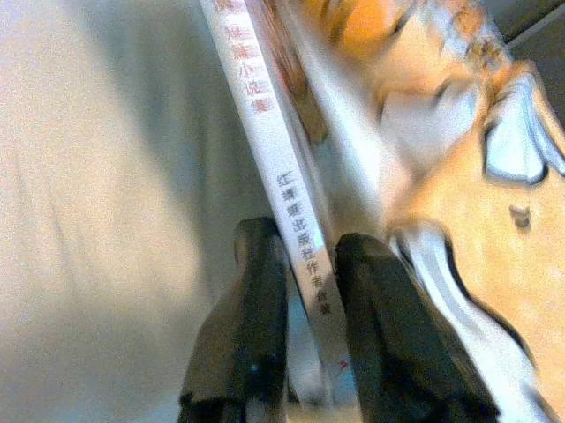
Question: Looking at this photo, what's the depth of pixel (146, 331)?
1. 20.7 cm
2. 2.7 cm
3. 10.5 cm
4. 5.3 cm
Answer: 3

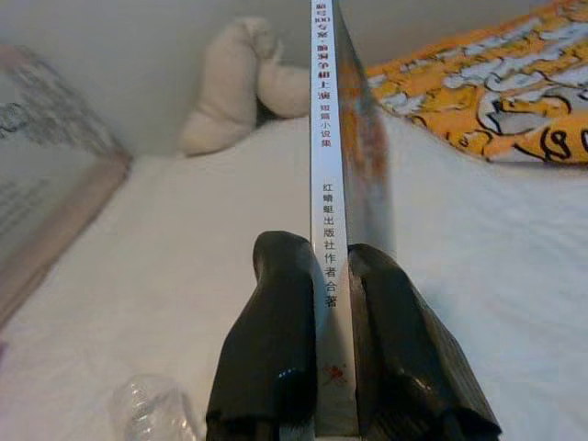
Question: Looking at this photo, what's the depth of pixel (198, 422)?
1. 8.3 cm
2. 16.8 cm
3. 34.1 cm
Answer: 3

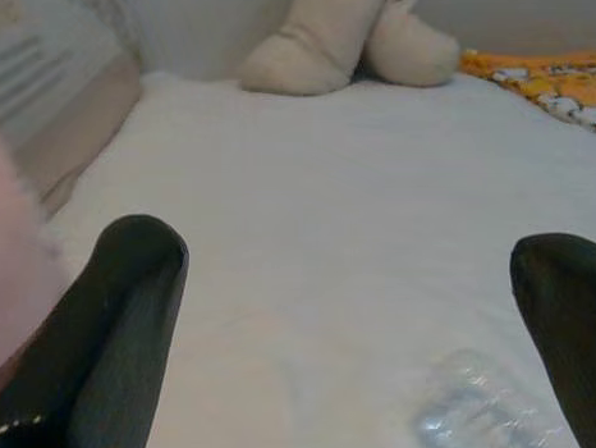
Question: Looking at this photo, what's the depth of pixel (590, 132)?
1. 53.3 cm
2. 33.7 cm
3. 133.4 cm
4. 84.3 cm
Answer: 4

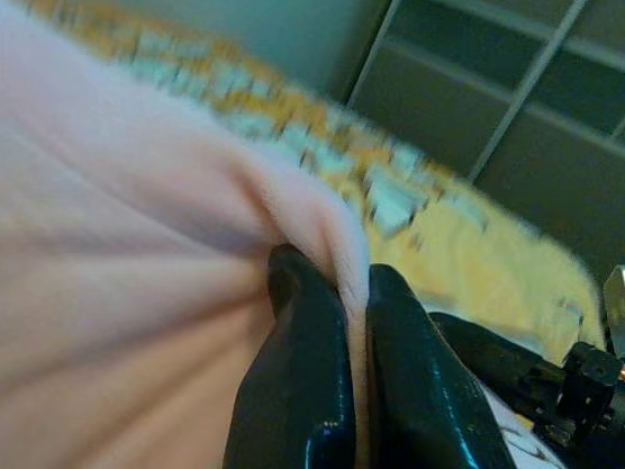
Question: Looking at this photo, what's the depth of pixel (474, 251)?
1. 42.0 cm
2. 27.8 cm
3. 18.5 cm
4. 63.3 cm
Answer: 4

